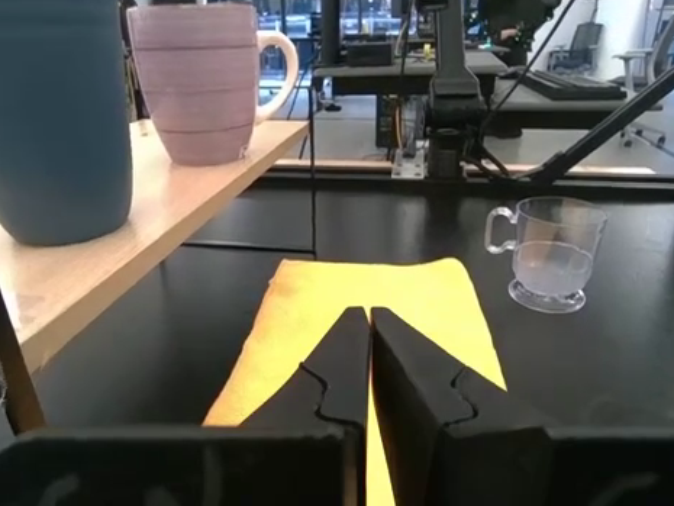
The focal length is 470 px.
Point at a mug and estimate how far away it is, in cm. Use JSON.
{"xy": [558, 224], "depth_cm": 42.6}
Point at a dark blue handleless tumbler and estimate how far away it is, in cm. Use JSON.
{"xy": [13, 42], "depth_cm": 16.6}
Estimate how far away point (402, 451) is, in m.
0.076
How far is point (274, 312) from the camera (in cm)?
40.7
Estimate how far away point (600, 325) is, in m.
0.385
